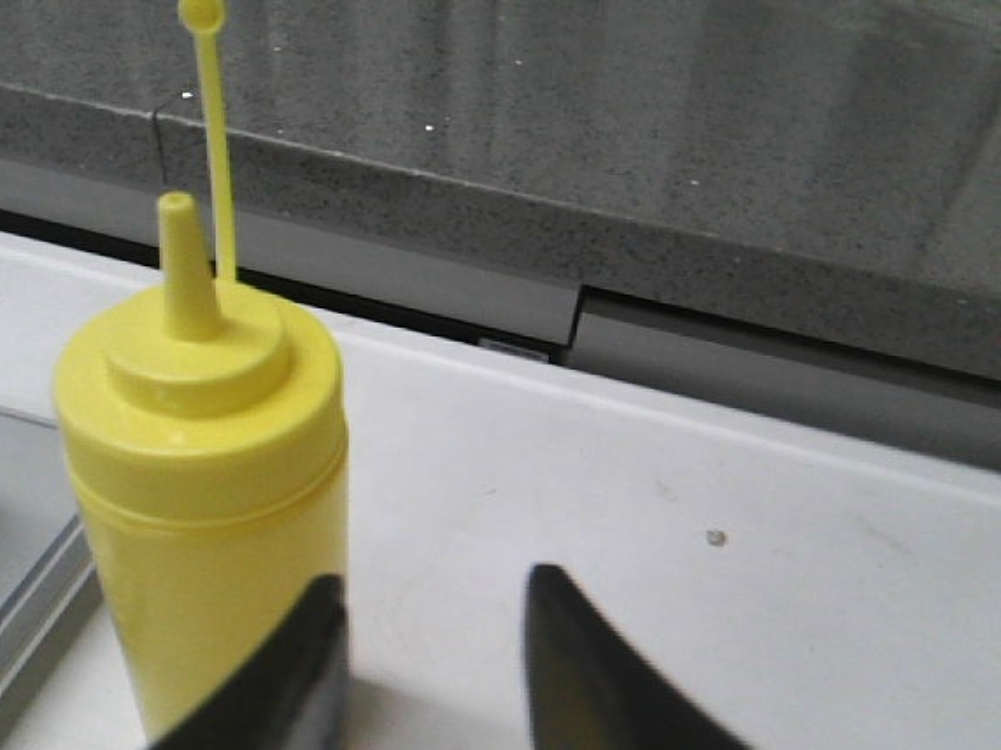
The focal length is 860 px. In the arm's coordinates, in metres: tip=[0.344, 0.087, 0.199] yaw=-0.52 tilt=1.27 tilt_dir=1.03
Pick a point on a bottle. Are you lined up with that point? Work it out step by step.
Bottle: at (200, 389)
Going straight down, the gripper lands: below the image
Offset right in the image: about -0.048 m
Offset up in the image: about 0.060 m
Image right, in the arm's axes = (cos(yaw), sin(yaw)) = (cos(-0.52), sin(-0.52)) = (0.868, -0.497)
Image up, in the arm's axes = (-sin(yaw), cos(yaw)) = (0.497, 0.868)
Move = offset right * image right + offset up * image up = -0.048 * (0.868, -0.497) + 0.060 * (0.497, 0.868) = (-0.012, 0.076) m
Goal = tip + move = (0.344, 0.087) + (-0.012, 0.076) = (0.332, 0.163) m
Distance to move = sqrt((-0.012)^2 + 0.076^2) = 0.077 m
Lined up (within 0.02 m)? 0.077 >= 0.02, so no
